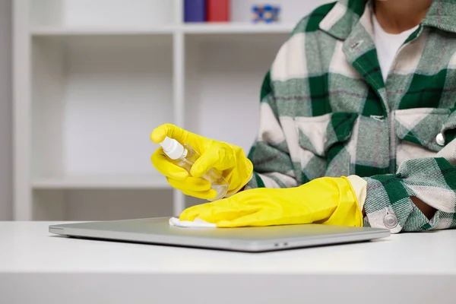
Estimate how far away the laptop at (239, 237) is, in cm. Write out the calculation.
Opposite edges: (55, 224), (387, 237)
True size: about 37.5 cm
Size in pixels = sqrt((387 - 55)^2 + (237 - 224)^2) = 332 px
Focal length: about 620 px
Distance from the camera = focal length * true size / size in pixels = 620 * 37.5 / 332 = 70.0 cm
